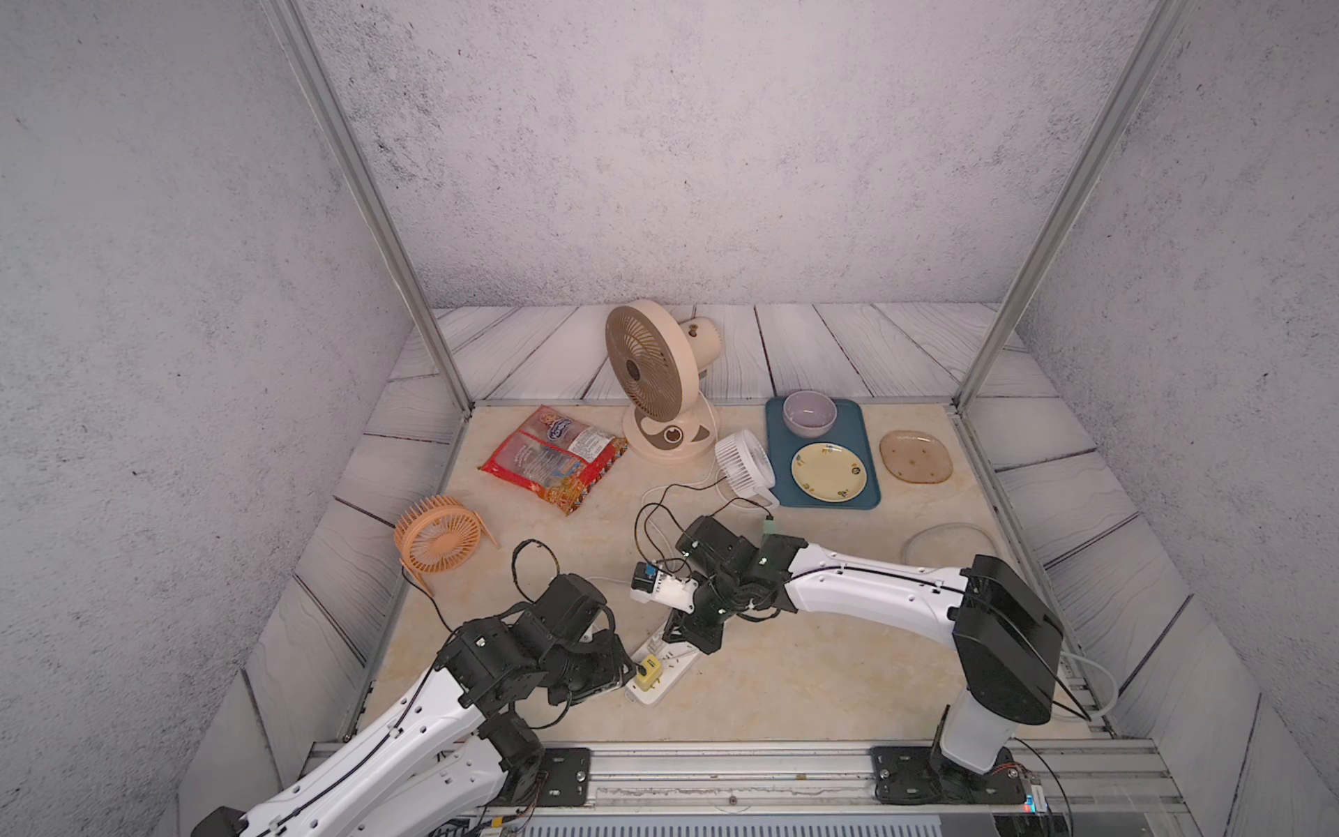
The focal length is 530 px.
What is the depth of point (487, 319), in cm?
110.2
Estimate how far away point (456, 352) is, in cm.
116.0
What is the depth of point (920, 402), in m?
1.252
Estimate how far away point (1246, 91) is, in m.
0.631
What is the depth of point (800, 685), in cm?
83.2
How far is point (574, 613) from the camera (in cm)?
57.9
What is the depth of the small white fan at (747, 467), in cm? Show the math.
Edges: (730, 433), (764, 501)
True size ~ 14.7 cm
Apparent size = sqrt((764 - 730)**2 + (501 - 433)**2) = 76 px
Distance from the camera = focal length * true size / apparent size = 530 * 14.7 / 76 = 102.5 cm
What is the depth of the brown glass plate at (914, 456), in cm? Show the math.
Edges: (879, 456), (950, 456)
True size ~ 14.6 cm
Apparent size = 950 - 879 = 71 px
Distance from the camera = focal length * true size / apparent size = 530 * 14.6 / 71 = 109.0 cm
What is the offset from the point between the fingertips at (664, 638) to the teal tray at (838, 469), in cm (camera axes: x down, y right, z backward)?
-23.5, 35.0, -31.2
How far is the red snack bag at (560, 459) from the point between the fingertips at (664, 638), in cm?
44.7
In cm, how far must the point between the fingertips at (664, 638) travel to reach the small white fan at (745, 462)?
34.5
